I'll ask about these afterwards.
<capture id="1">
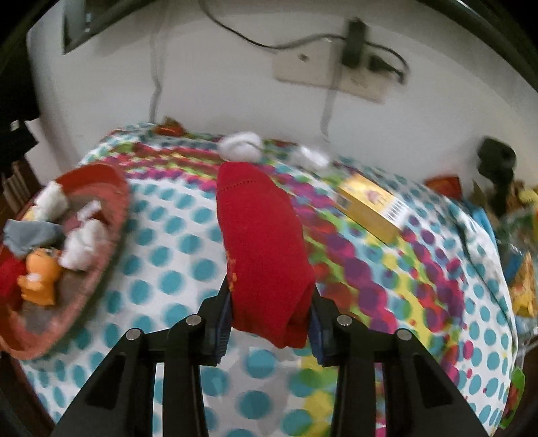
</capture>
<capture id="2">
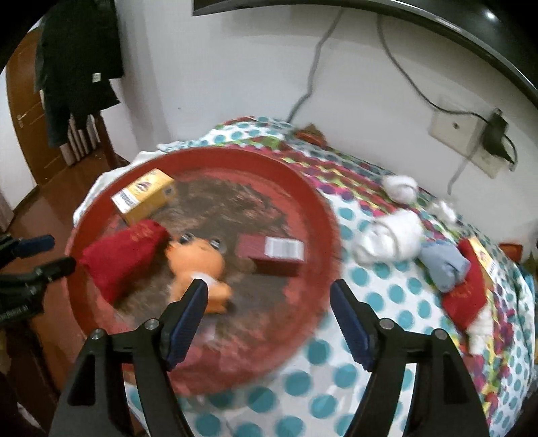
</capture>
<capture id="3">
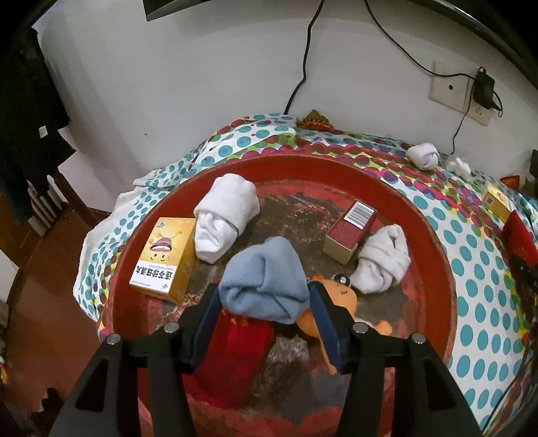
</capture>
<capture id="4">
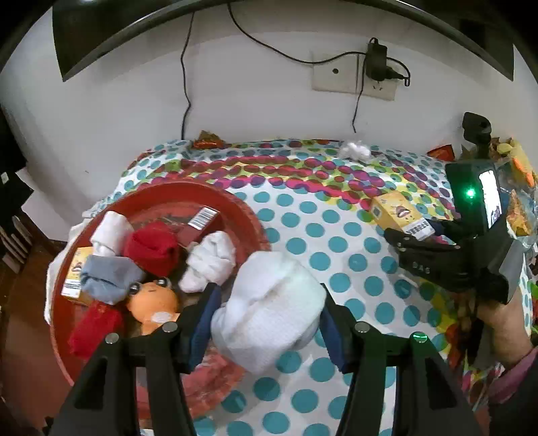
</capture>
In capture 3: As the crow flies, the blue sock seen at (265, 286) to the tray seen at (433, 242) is 17.0 cm.
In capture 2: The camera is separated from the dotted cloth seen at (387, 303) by 18.4 cm.
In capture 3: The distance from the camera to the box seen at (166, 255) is 17.7 cm.
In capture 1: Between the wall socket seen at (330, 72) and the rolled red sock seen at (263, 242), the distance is 28.0 cm.
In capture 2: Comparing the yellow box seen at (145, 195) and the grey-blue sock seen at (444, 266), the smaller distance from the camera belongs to the grey-blue sock.
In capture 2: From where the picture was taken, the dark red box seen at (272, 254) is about 18.5 cm away.
